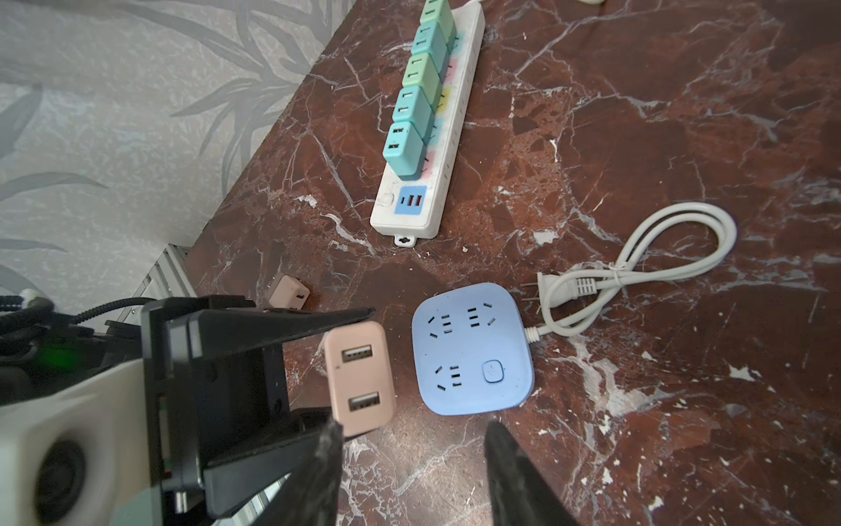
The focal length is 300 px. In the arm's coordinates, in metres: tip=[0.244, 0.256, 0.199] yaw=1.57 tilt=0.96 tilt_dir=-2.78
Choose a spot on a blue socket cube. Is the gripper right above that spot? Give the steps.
Blue socket cube: at (473, 351)
Going straight down, the gripper lands at: (501, 412)
Error right in the picture ≈ -0.018 m
Error up in the picture ≈ 0.044 m
Picture right, in the arm's axes = (cos(yaw), sin(yaw)) = (cos(1.57), sin(1.57)) = (0.001, 1.000)
Picture up, in the arm's axes = (-sin(yaw), cos(yaw)) = (-1.000, 0.001)
Move = error right × picture right + error up × picture up = -0.018 × (0.001, 1.000) + 0.044 × (-1.000, 0.001) = (-0.044, -0.018) m
Target = tip + move = (0.244, 0.256) + (-0.044, -0.018) = (0.200, 0.238) m
Distance to move = √((-0.044)² + (-0.018)²) = 0.048 m
Lined up (within 0.02 m)? 0.048 ≥ 0.02, so no
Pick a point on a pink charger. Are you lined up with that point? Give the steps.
Pink charger: at (359, 378)
Going straight down, the gripper lands at: (501, 412)
Error right in the picture ≈ -0.027 m
Error up in the picture ≈ 0.017 m
Picture right, in the arm's axes = (cos(yaw), sin(yaw)) = (cos(1.57), sin(1.57)) = (0.001, 1.000)
Picture up, in the arm's axes = (-sin(yaw), cos(yaw)) = (-1.000, 0.001)
Move = error right × picture right + error up × picture up = -0.027 × (0.001, 1.000) + 0.017 × (-1.000, 0.001) = (-0.017, -0.027) m
Target = tip + move = (0.244, 0.256) + (-0.017, -0.027) = (0.227, 0.229) m
Distance to move = √((-0.017)² + (-0.027)²) = 0.032 m
Lined up (within 0.02 m)? 0.032 ≥ 0.02, so no
